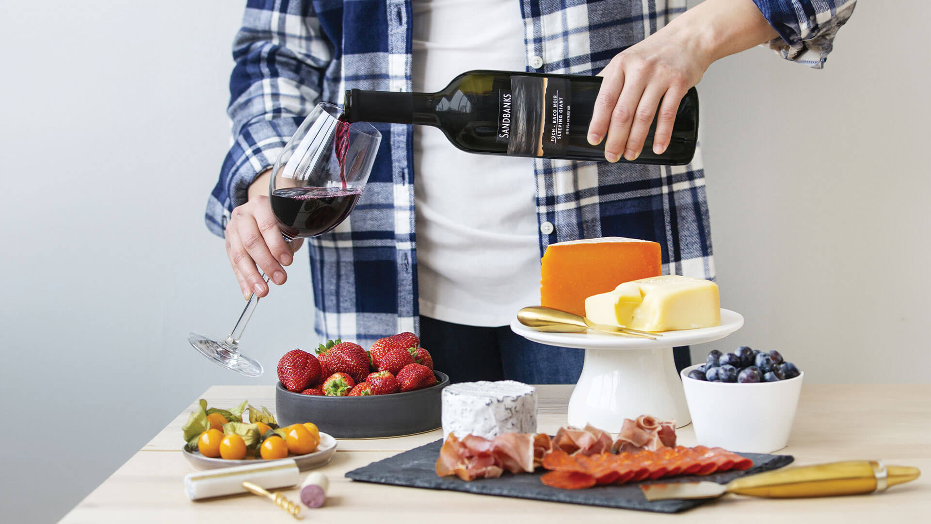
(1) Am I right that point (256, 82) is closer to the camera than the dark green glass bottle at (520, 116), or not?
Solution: no
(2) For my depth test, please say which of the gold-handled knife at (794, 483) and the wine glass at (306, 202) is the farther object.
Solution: the wine glass
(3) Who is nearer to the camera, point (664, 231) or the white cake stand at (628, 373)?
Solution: the white cake stand at (628, 373)
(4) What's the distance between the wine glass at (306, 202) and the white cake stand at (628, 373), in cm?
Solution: 31.1cm
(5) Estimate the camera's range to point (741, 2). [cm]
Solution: 97.7cm
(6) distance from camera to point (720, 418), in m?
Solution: 0.803m
